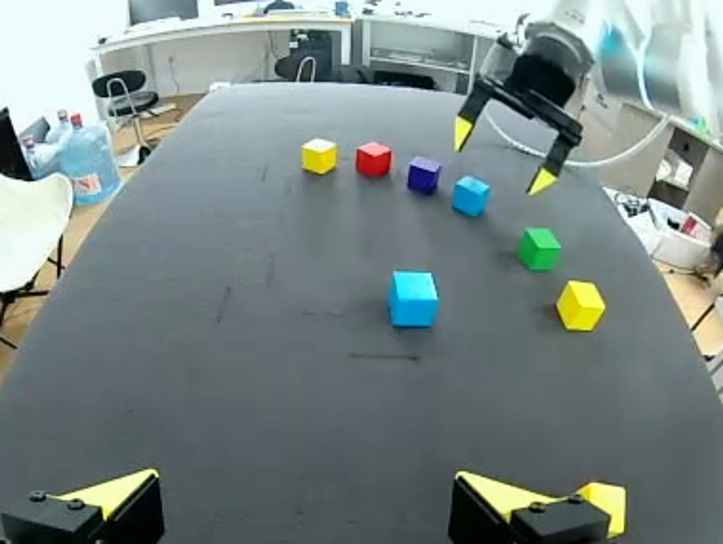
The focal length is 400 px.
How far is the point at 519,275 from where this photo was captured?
36.9 cm

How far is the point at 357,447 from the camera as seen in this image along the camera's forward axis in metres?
0.231

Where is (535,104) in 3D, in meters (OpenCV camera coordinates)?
(0.197, -0.191, 0.393)

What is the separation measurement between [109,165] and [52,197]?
819 millimetres

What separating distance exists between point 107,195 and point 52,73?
1099mm

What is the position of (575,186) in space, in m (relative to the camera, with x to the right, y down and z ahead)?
(0.326, -0.139, 0.542)

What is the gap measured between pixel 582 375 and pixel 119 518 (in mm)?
327

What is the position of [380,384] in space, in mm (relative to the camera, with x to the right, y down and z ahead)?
(14, 76, 267)

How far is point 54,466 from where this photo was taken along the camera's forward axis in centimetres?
18.5

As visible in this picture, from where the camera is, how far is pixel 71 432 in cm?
20.7

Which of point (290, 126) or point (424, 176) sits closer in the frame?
point (424, 176)

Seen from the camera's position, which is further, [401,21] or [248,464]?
[401,21]

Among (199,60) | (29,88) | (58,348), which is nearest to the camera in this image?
(58,348)

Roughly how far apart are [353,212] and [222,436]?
26.4cm

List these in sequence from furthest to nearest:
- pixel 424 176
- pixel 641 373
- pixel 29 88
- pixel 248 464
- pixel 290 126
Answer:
pixel 29 88 → pixel 290 126 → pixel 424 176 → pixel 641 373 → pixel 248 464

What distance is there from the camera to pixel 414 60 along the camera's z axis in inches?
97.53

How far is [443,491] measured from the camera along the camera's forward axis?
21.3 cm

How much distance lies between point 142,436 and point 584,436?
312 mm

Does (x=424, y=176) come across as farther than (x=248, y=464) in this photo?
Yes

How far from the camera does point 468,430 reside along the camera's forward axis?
0.805ft

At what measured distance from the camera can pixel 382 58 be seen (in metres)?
2.443

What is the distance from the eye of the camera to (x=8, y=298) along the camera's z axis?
2.753ft

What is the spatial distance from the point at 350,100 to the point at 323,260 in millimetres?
462
